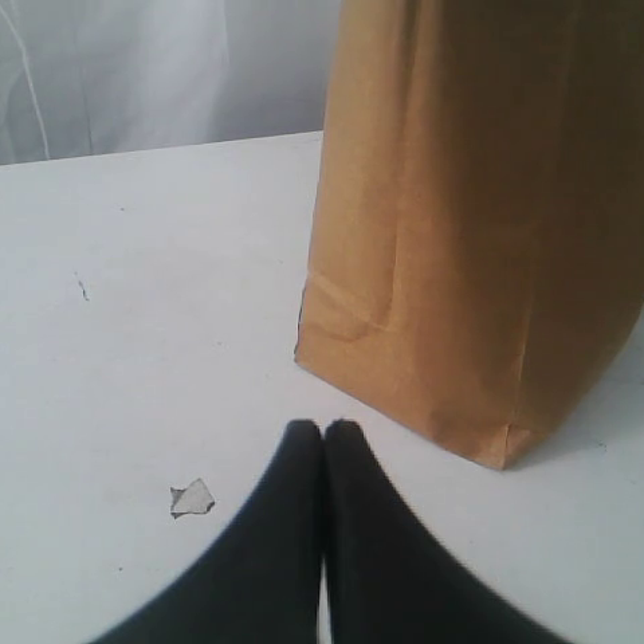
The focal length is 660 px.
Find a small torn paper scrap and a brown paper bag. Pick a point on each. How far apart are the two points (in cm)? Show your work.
Small torn paper scrap: at (192, 499), depth ≈ 31.4 cm
Brown paper bag: at (514, 148), depth ≈ 25.4 cm
Gap across the image ≈ 20.4 cm
Depth gap = 31.4 − 25.4 = 6.0 cm
Total distance = √(gap across the image² + depth gap²) = √(20.4² + 6.0²) = 21.3 cm
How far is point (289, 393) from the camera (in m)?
0.383
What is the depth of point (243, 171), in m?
0.668
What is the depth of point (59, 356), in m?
0.404
